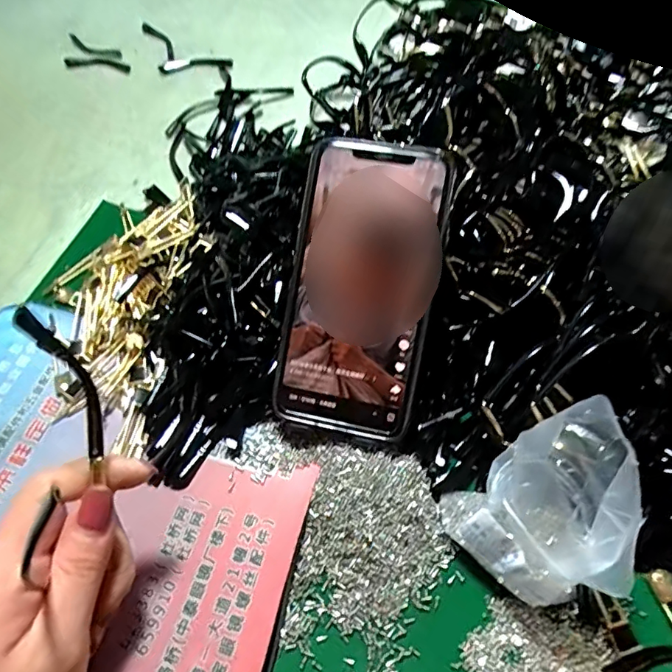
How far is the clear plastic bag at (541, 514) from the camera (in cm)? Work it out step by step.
Opposite edges: (557, 412), (556, 604)
Real span across the line of sight ≈ 9.0 cm
Span in pixels = sqrt((557 - 556)^2 + (604 - 412)^2) = 192 px
Focal length ≈ 510 px
Depth = focal length * real span / span in pixels = 510 * 9.0 / 192 = 23.9 cm
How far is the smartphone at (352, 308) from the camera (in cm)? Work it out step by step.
Opposite edges: (389, 144), (340, 434)
Real span across the line of sight ≈ 16.2 cm
Span in pixels = sqrt((389 - 340)^2 + (434 - 144)^2) = 294 px
Depth = focal length * real span / span in pixels = 510 * 16.2 / 294 = 28.1 cm
